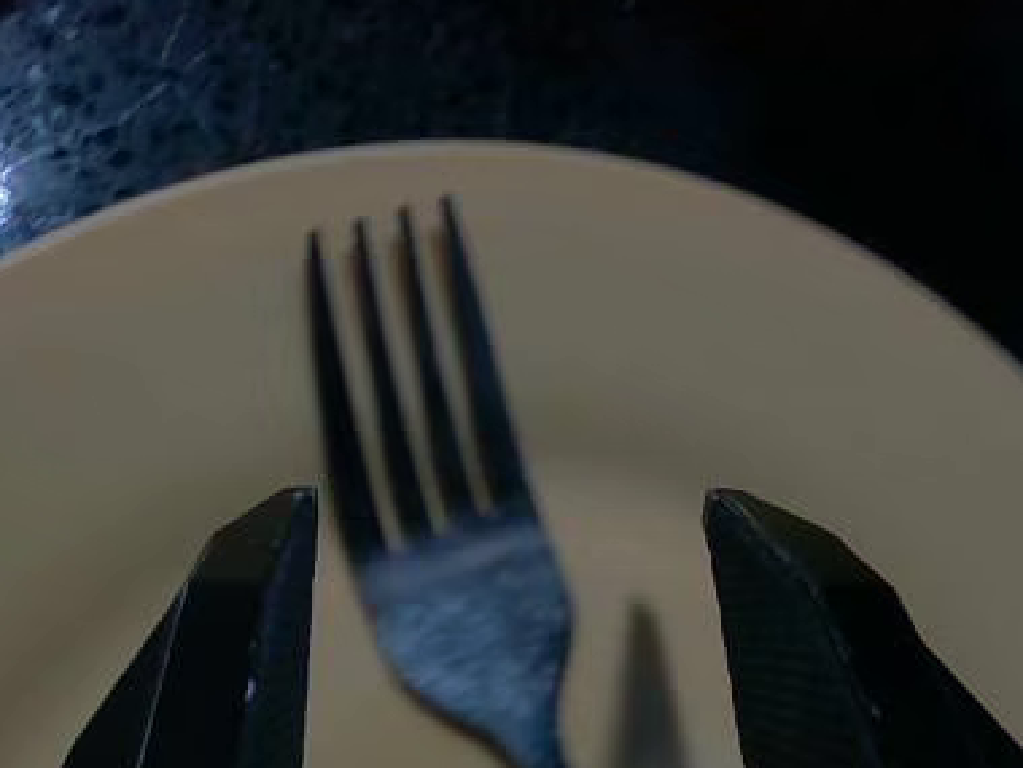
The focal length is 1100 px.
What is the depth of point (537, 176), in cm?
12.6
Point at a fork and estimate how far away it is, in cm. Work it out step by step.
Location: (464, 596)
Edge pixels: (389, 661), (570, 608)
Span in the image = sqrt((570 - 389)^2 + (661 - 608)^2) = 189 px
Actual span: about 2.2 cm
Depth = focal length * actual span / span in the image = 1100 * 2.2 / 189 = 12.8 cm
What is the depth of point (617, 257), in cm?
12.7
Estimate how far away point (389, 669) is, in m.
0.121
